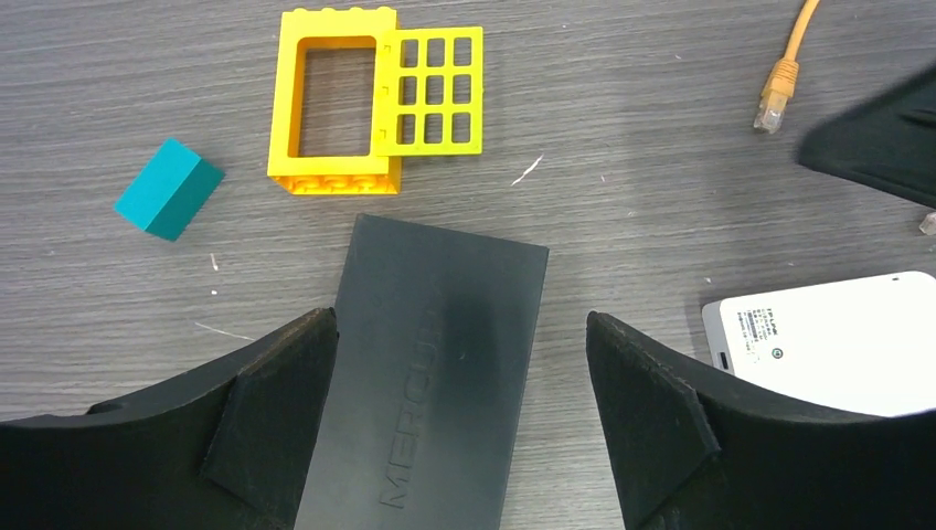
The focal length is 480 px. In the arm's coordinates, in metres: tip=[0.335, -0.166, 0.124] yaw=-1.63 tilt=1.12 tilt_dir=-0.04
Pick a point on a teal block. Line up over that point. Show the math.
Teal block: pixel (167, 193)
Spot straight below the gripper: (469, 347)
Gap right in the image ≈ -0.162 m
Gap up in the image ≈ 0.083 m
Image right, in the arm's axes = (cos(yaw), sin(yaw)) = (cos(-1.63), sin(-1.63)) = (-0.059, -0.998)
Image up, in the arm's axes = (-sin(yaw), cos(yaw)) = (0.998, -0.059)
Move = gap right × image right + gap up × image up = -0.162 × (-0.059, -0.998) + 0.083 × (0.998, -0.059) = (0.092, 0.157) m
Target = tip + move = (0.335, -0.166) + (0.092, 0.157) = (0.427, -0.009) m
Length of the move = √(0.092² + 0.157²) = 0.182 m
Lined up before moving (within 0.02 m)? 0.182 ≥ 0.02, so no
